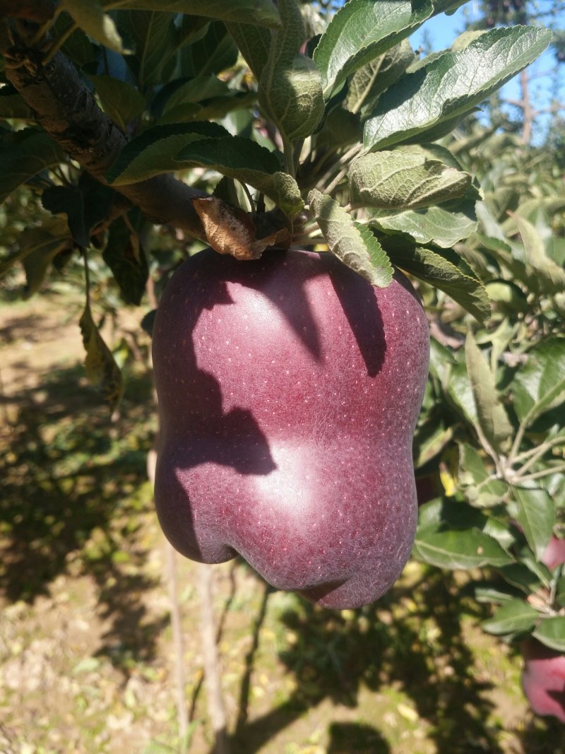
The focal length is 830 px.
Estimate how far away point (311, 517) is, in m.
0.23
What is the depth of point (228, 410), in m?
0.23
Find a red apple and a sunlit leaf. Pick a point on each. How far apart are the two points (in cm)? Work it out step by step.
Red apple: pixel (292, 421), depth ≈ 23.3 cm
Sunlit leaf: pixel (452, 83), depth ≈ 21.1 cm
Difference across the image ≈ 9.7 cm
Depth difference = 23.3 - 21.1 = 2.2 cm
Total distance = √(difference across the image² + depth difference²) = √(9.7² + 2.2²) = 9.9 cm
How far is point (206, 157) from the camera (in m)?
0.19
